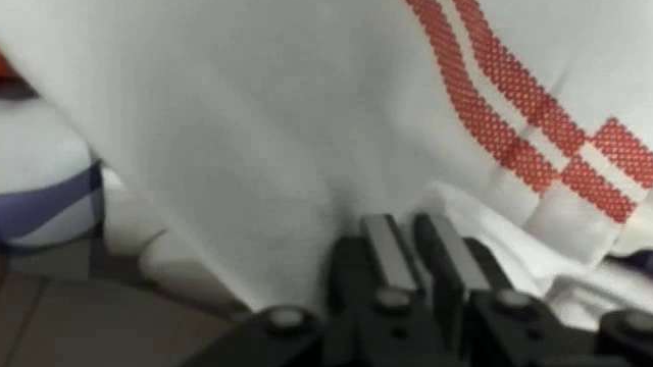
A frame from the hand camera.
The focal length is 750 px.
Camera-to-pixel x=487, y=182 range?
The camera sees pixel x=487, y=182 at a depth of 17.8 centimetres.

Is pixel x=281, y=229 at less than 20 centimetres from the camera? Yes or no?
yes

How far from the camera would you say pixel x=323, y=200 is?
Relative to the camera, pixel x=323, y=200 sits at a depth of 17.0 centimetres.

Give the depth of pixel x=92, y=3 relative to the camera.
The distance from the camera to pixel x=92, y=3 comes out to 15.1 centimetres.

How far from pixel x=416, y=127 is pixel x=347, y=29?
A string stretched from pixel x=347, y=29 to pixel x=416, y=127 would measure 2.8 centimetres.

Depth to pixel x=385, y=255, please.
By my estimate, pixel x=385, y=255 is 15.1 centimetres from the camera.

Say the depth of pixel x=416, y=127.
The depth of pixel x=416, y=127 is 17.3 centimetres.

